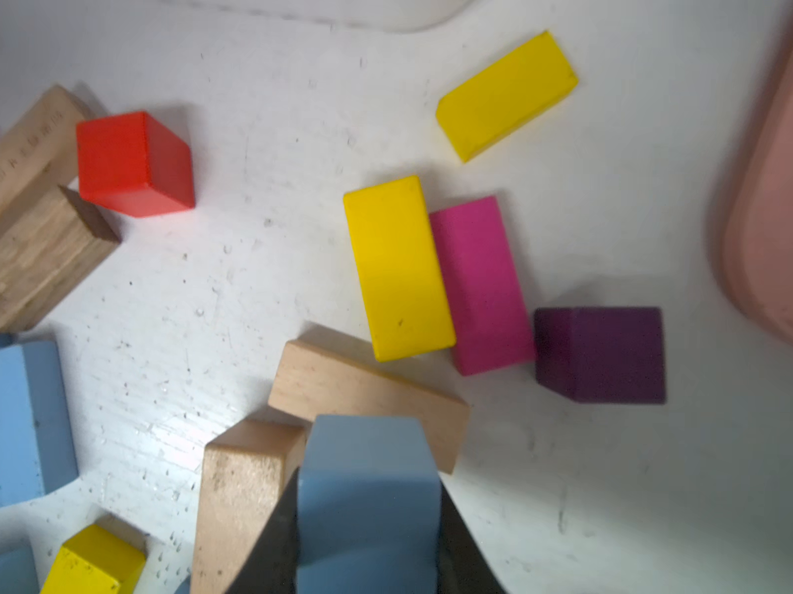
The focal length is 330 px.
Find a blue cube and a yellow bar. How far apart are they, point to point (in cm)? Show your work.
Blue cube: at (368, 479), depth: about 7.0 cm
Yellow bar: at (388, 221), depth: about 11.8 cm
Difference across the image: about 6.1 cm
Depth difference = 11.8 - 7.0 = 4.8 cm
Straight-line distance = sqrt(difference across the image^2 + depth difference^2) = sqrt(6.1^2 + 4.8^2) = 7.8 cm
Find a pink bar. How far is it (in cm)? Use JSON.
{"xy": [484, 295], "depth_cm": 12.6}
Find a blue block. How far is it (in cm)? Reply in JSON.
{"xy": [15, 378], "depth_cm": 14.1}
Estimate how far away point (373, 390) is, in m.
0.129
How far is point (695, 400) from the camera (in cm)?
13.2
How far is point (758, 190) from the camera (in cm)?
12.4
